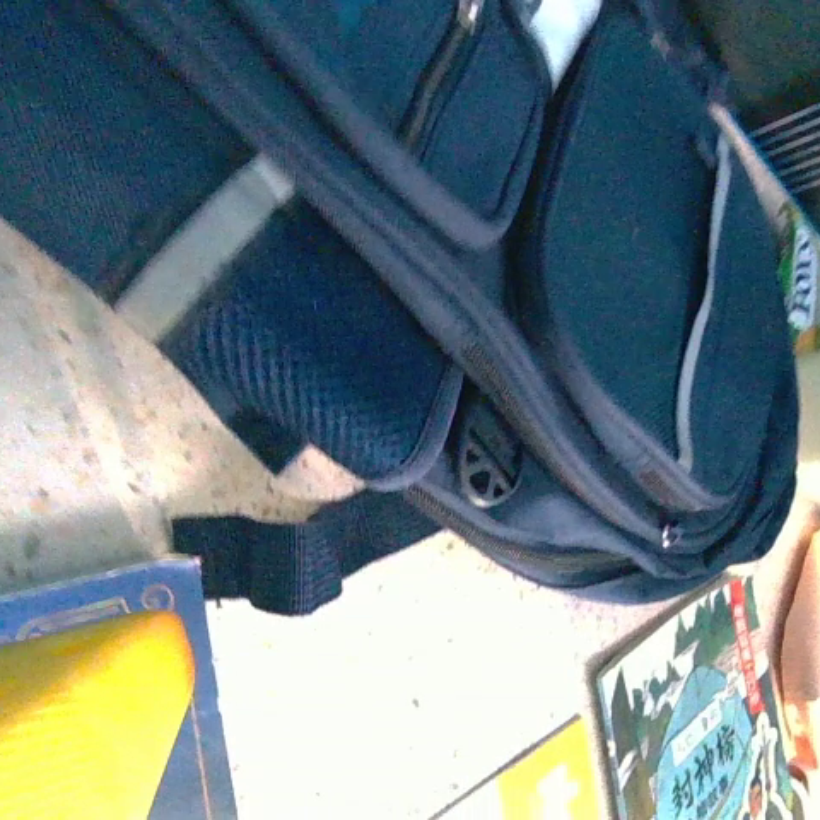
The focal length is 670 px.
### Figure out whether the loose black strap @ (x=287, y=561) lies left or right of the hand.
From what I can see, left.

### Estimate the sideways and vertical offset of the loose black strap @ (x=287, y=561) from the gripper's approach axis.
Move the gripper 0.060m to the left and 0.040m down.

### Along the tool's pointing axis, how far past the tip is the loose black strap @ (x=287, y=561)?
Roughly 0.066m.

